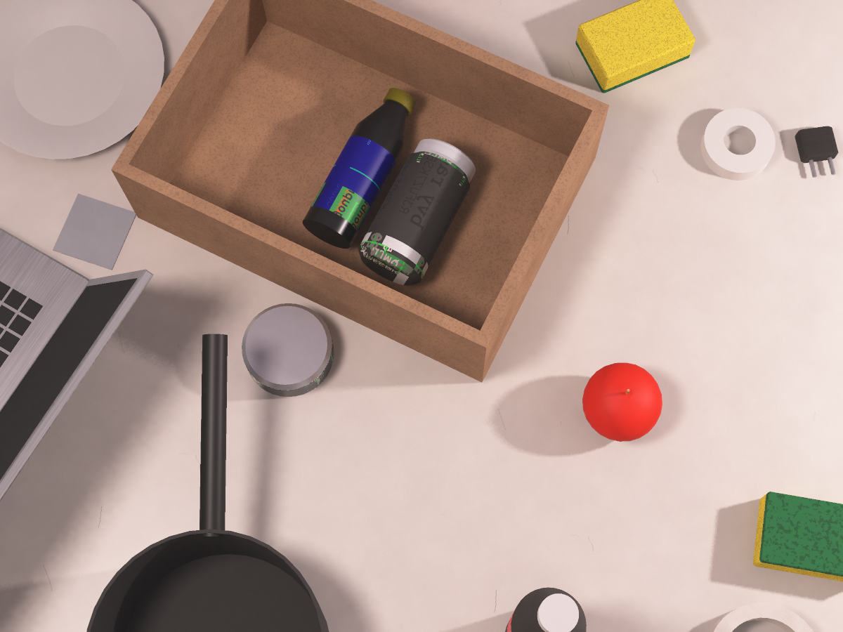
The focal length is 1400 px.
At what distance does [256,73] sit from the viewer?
4.718 ft

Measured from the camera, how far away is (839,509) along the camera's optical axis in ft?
4.16

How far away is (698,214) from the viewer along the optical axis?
1390mm

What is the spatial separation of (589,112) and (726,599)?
463 millimetres

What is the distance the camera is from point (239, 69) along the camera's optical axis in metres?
1.44

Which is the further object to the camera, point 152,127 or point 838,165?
point 838,165

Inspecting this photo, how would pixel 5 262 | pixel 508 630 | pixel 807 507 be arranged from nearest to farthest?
pixel 508 630 < pixel 807 507 < pixel 5 262

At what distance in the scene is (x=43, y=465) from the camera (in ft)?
4.34

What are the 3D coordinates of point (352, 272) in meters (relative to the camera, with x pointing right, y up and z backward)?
(-0.062, 0.038, -1.249)

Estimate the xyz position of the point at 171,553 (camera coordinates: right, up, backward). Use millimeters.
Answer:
(-219, -208, -1229)

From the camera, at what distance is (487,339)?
1229mm

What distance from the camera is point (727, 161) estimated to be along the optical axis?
1.39 meters

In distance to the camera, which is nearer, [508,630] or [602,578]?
[508,630]

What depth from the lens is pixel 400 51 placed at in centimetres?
137.3

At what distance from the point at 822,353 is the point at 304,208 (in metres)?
0.52

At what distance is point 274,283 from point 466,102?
0.26m

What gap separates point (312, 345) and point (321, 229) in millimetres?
116
